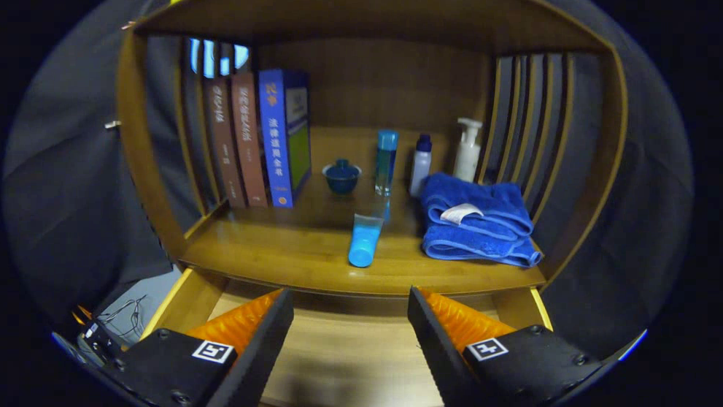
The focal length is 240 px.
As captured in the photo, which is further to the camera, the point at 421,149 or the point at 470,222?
the point at 421,149

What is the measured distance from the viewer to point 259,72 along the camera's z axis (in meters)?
0.301

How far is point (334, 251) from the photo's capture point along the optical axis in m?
0.332

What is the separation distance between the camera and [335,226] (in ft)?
1.285

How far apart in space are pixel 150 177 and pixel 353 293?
0.311 metres

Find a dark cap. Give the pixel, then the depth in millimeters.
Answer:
(424, 141), 434 millimeters

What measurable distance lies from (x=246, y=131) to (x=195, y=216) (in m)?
1.126

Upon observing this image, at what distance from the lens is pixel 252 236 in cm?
35.0

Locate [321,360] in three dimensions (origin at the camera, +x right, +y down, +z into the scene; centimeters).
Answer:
(-5.6, 26.6, 27.6)

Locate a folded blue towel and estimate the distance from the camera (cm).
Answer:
[477, 220], 30.5 cm

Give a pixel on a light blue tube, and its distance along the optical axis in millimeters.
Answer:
(364, 239), 322 millimeters

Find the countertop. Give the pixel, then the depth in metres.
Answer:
[287,253], 0.321 metres

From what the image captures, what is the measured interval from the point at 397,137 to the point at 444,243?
243 mm

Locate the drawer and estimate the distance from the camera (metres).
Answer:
(346,359), 0.281 metres

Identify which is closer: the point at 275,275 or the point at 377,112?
the point at 275,275

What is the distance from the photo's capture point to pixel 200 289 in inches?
11.57

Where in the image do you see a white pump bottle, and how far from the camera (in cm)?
(467,149), 43.2 cm

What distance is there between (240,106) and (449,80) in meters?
0.434

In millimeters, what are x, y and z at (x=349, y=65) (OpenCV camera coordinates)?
(-22, -344, 439)

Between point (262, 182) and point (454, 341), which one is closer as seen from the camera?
point (454, 341)

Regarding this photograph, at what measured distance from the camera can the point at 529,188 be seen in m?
0.343

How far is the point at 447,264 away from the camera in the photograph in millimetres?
310

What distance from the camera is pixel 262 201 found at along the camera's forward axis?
434 mm
